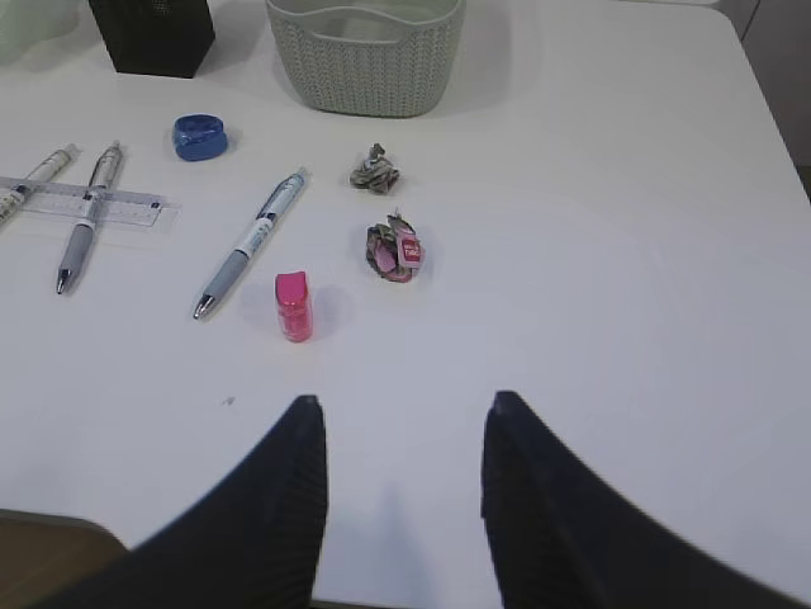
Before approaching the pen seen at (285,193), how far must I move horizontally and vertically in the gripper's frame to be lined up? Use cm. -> Left: 8.0cm and down: 5.9cm.
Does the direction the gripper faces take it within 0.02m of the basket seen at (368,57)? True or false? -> False.
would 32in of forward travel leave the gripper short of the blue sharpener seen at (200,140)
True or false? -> False.
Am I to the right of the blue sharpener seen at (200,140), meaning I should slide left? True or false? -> True.
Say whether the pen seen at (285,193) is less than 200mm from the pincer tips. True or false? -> False.
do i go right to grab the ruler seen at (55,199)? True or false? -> False.
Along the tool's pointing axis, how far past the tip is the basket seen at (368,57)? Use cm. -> 40.1cm.
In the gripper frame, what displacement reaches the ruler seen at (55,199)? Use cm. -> Left: 24.4cm, down: 6.1cm and forward: 34.4cm.
